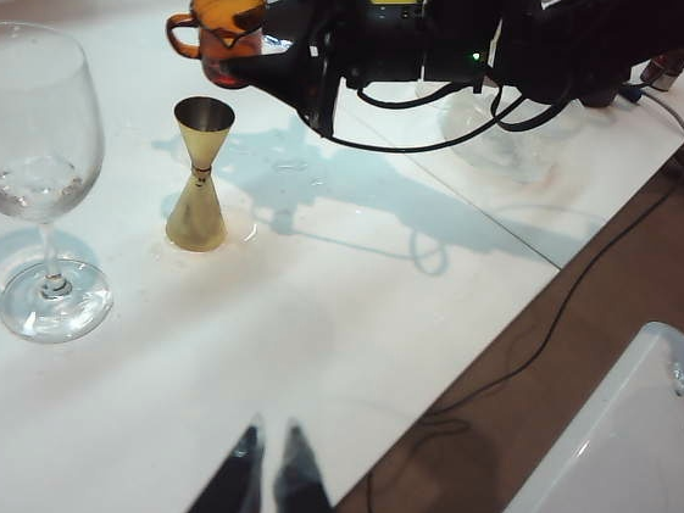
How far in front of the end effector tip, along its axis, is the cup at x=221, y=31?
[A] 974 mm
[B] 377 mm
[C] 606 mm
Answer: B
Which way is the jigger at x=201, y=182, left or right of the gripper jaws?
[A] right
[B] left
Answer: B
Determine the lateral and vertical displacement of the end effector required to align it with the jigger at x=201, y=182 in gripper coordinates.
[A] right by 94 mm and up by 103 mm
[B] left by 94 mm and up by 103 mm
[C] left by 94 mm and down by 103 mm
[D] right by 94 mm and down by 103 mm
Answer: C
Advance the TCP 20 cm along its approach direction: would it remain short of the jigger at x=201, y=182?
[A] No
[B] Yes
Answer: B
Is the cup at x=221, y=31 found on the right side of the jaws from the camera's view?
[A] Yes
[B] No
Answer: B
